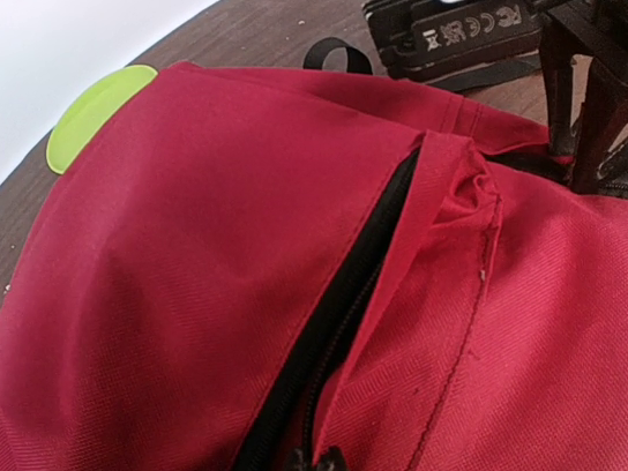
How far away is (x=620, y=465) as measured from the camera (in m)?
0.08

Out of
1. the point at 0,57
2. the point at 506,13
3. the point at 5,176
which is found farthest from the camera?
the point at 5,176

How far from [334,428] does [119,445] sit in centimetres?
6.3

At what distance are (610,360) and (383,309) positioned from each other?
78mm

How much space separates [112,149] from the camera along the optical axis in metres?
0.15

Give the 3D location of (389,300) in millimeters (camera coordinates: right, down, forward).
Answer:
(22, 19, 112)

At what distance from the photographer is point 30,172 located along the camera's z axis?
377mm

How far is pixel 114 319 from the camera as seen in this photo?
0.360ft

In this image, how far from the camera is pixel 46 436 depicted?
0.290 ft

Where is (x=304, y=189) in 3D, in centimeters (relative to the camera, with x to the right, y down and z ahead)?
(-0.3, -1.6, 13.6)

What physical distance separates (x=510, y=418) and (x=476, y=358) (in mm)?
22

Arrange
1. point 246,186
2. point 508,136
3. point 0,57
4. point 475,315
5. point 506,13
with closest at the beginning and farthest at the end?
point 506,13 → point 475,315 → point 246,186 → point 508,136 → point 0,57

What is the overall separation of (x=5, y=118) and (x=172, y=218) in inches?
17.29

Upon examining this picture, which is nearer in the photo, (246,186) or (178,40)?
(246,186)

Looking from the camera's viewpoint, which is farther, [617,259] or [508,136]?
[508,136]

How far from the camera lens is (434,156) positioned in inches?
5.34

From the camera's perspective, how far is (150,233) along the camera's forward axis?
127mm

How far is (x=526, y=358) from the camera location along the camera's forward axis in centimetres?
10.6

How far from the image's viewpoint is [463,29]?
0.316 feet

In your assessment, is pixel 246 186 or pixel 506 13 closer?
pixel 506 13

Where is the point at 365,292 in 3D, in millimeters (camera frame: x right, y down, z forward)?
(15, 17, 113)

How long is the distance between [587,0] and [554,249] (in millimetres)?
93

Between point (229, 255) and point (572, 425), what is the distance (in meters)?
0.12
